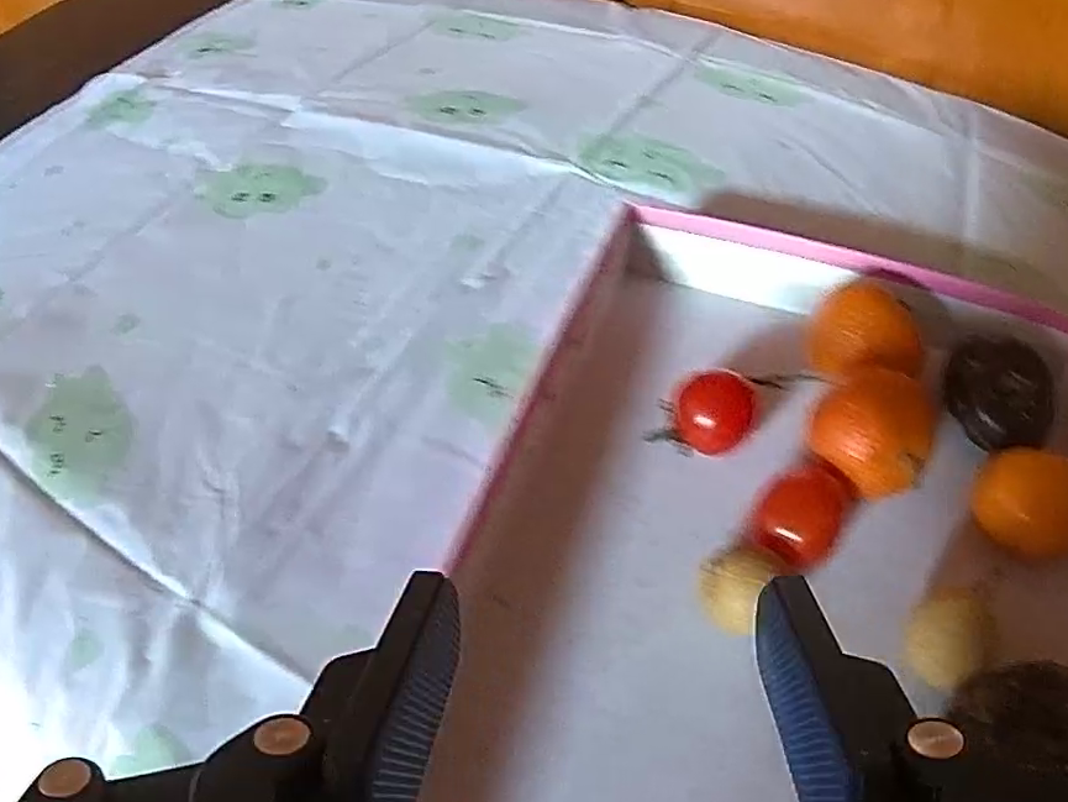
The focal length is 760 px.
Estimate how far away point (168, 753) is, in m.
0.155
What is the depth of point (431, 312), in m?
0.272
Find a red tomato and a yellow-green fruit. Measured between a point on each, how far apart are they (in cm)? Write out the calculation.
Red tomato: at (798, 518), depth ≈ 19.2 cm
Yellow-green fruit: at (730, 578), depth ≈ 18.1 cm
Offset across the image ≈ 2.4 cm
Depth offset = 19.2 − 18.1 = 1.1 cm
Distance = √(offset across the image² + depth offset²) = √(2.4² + 1.1²) = 2.6 cm
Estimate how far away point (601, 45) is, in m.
0.444
